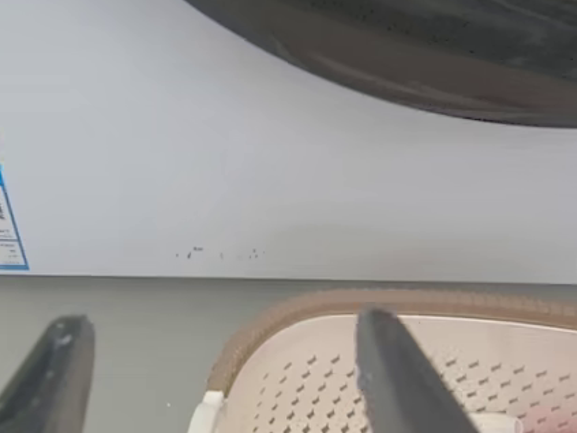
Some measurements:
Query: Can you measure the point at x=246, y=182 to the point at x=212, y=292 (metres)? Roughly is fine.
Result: 0.13m
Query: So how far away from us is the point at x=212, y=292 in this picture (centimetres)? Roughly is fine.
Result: 48cm
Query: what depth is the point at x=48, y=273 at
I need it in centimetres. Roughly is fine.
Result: 44cm
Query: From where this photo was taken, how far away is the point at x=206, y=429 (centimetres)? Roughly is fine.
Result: 26cm
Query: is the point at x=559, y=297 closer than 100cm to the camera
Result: Yes
